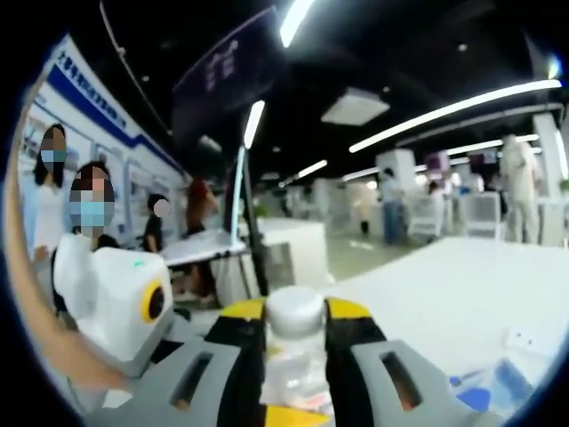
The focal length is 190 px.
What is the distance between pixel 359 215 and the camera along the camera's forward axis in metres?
4.582

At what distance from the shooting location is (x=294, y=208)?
5.041 metres

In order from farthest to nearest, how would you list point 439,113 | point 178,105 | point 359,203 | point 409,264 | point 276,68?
point 359,203, point 439,113, point 178,105, point 409,264, point 276,68

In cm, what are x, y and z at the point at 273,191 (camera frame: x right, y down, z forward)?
(-54.9, -66.1, 495.3)

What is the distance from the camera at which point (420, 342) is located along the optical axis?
0.198m

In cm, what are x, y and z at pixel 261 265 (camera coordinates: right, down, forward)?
(-11.0, 16.7, 62.5)

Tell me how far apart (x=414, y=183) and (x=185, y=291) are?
5.460m

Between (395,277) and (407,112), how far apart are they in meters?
3.954

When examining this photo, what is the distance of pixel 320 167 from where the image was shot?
5.004m

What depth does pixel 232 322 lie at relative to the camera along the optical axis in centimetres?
7.4

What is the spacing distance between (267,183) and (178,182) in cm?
237.0

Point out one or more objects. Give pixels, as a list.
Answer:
- small white block (530, 340)

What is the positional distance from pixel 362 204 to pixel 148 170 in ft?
15.489

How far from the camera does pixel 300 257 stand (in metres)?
1.874

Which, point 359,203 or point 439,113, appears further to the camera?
point 359,203

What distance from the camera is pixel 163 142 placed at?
3130mm

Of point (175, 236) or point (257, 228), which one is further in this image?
point (175, 236)

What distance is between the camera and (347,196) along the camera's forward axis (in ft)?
16.014
